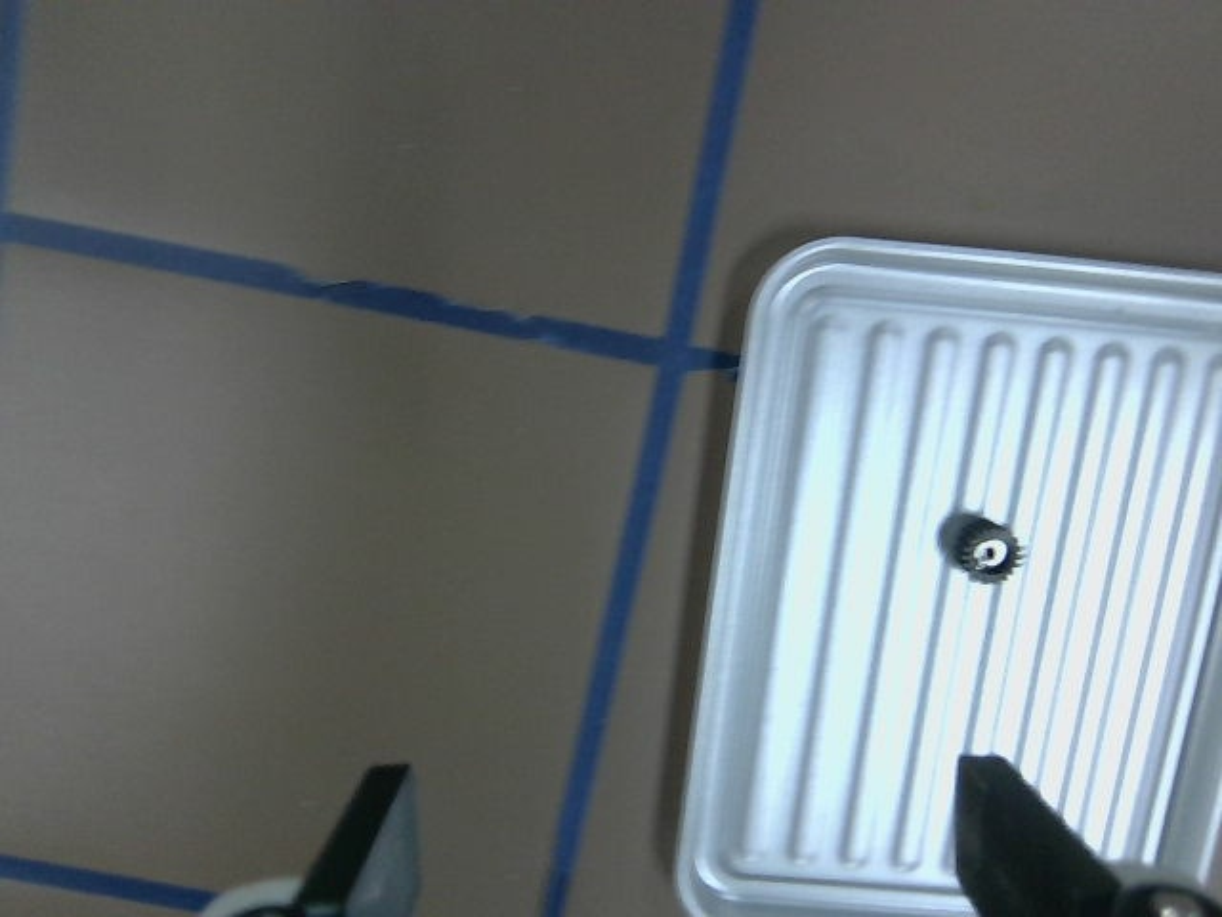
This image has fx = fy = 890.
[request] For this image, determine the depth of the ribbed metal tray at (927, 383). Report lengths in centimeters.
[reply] ~31.0cm.
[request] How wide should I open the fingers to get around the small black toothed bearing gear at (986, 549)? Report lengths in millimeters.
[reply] ~23mm.
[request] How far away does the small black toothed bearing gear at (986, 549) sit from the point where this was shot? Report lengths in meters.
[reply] ~0.313m.
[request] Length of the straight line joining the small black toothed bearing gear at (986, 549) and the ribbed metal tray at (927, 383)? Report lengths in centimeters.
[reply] ~6.2cm.
